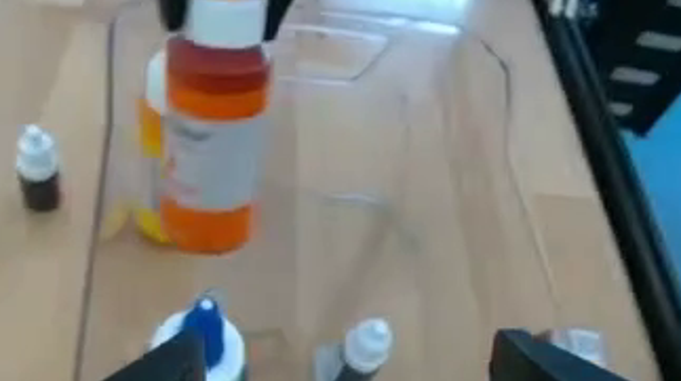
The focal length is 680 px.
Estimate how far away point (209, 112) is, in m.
0.22
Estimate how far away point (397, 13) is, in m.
0.50
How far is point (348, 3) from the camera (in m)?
0.49
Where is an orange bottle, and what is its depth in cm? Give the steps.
Position in the image: (216, 55)
Edges: (168, 74), (269, 79)
Size in pixels = √((269 − 168)² + (79 − 74)²) = 101 px
Physical size ≈ 3.3 cm
Depth = focal length × physical size / size in pixels = 680 × 3.3 / 101 = 22.2 cm
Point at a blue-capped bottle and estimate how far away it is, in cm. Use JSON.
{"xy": [222, 327], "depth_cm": 19.0}
